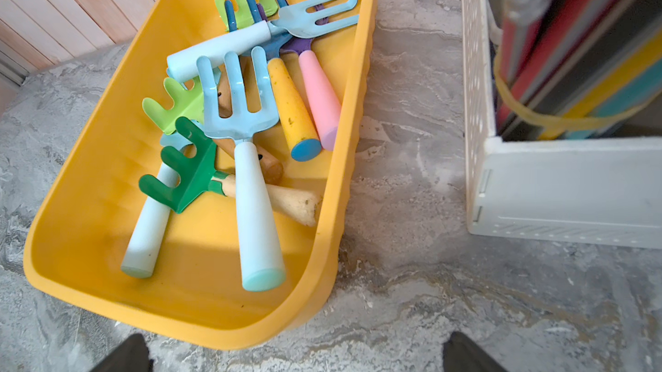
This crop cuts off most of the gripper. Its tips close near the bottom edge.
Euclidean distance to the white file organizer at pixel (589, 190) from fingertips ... 13.0 centimetres
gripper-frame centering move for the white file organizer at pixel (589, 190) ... right by 11.8 centimetres and up by 2.7 centimetres
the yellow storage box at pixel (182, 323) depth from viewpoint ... 15.3 centimetres
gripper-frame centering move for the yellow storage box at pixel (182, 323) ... left by 5.9 centimetres and down by 4.2 centimetres
